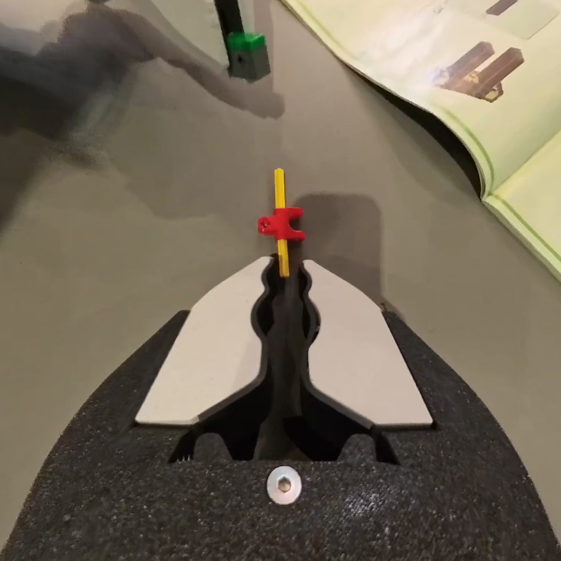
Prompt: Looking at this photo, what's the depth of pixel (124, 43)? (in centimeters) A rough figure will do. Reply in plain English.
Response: The depth of pixel (124, 43) is 17 centimetres.

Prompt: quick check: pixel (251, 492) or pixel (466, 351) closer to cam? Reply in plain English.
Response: In the comparison between pixel (251, 492) and pixel (466, 351), the closer to the camera is pixel (251, 492).

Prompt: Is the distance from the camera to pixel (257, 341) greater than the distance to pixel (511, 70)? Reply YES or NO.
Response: NO

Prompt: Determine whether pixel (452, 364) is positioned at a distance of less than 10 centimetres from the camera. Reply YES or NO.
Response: NO

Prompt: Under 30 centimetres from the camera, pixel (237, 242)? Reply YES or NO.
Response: YES

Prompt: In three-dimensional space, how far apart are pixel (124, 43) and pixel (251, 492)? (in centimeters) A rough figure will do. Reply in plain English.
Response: The straight-line distance between pixel (124, 43) and pixel (251, 492) is 22 centimetres.

